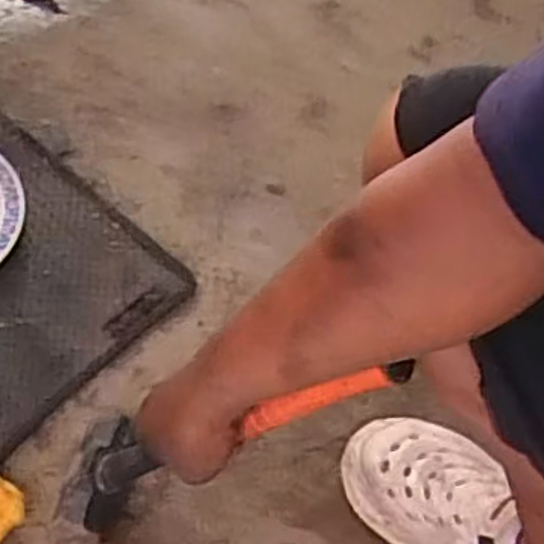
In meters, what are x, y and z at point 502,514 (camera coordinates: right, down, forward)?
(0.194, 0.206, 0.747)

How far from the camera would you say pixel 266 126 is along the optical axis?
3.610 ft

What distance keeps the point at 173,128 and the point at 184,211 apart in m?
0.132

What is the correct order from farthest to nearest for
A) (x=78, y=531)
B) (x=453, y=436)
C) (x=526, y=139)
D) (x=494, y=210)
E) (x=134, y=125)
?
(x=134, y=125) > (x=453, y=436) > (x=78, y=531) > (x=494, y=210) > (x=526, y=139)

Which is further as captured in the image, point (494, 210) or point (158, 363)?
point (158, 363)

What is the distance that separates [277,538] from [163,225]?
0.380 meters

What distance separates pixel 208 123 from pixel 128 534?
1.757ft

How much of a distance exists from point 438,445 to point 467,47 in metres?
0.669

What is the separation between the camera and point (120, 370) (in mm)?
872

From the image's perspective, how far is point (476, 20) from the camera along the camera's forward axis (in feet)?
4.246

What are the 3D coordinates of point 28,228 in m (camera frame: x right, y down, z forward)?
(-0.275, -0.049, 0.945)

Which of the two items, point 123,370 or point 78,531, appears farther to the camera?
point 123,370

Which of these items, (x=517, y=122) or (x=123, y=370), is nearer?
(x=517, y=122)

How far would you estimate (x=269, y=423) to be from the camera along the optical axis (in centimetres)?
62.5

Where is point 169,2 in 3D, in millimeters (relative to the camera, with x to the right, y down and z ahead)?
(-147, -383, 1220)

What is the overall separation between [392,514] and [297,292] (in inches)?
14.82

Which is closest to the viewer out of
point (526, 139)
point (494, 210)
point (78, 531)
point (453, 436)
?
point (526, 139)

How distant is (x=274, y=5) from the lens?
125.9 centimetres

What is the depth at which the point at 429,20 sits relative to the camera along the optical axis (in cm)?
129.4

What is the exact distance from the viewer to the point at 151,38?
1176 mm

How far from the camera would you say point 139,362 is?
2.896 ft

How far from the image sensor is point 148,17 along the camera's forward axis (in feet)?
3.939

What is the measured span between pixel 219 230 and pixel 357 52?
0.395 meters
